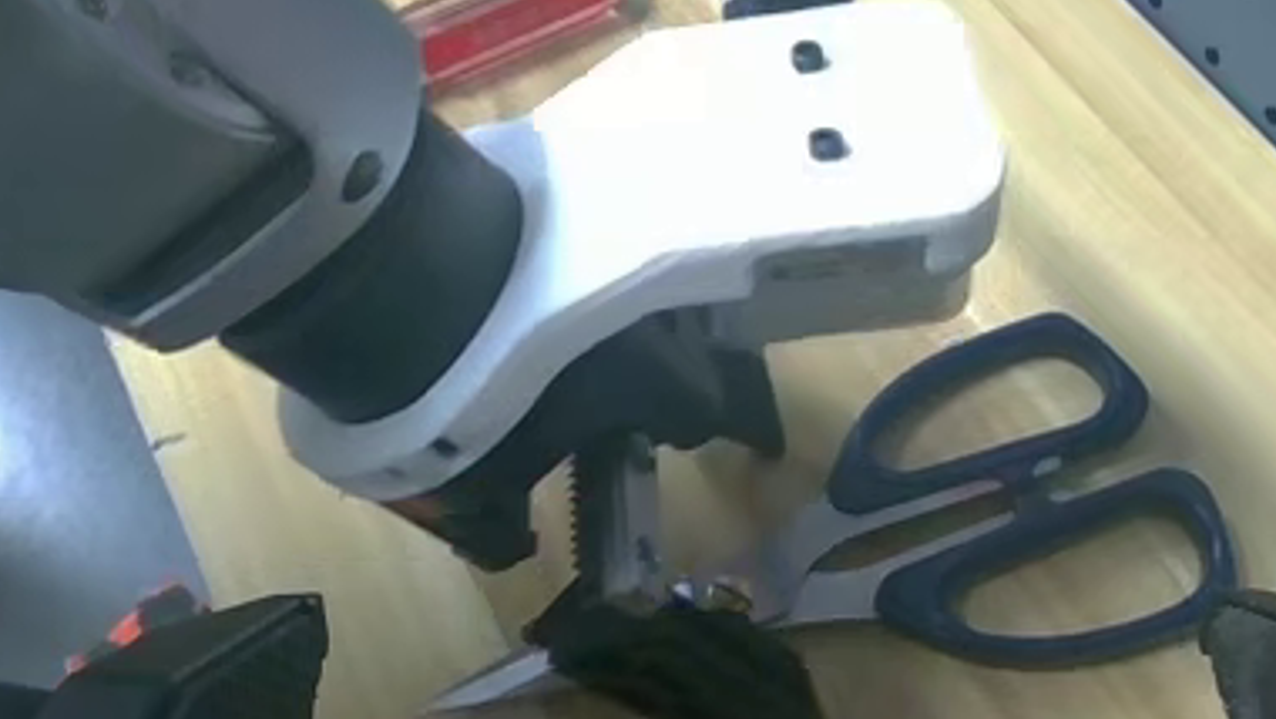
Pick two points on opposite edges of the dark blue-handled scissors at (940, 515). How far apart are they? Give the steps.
Actual size ≈ 7.5 cm
Endpoints: (854, 427), (1087, 664)
Apparent size = sqrt((1087 - 854)^2 + (664 - 427)^2) = 332 px
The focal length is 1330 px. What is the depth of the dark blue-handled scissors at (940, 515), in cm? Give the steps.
Distance from the camera = focal length * actual size / apparent size = 1330 * 7.5 / 332 = 30.0 cm
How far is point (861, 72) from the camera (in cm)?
20.0
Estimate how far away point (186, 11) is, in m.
0.158
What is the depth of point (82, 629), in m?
1.076
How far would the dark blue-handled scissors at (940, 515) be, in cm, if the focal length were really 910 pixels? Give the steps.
Distance from the camera = focal length * actual size / apparent size = 910 * 7.5 / 332 = 20.6 cm
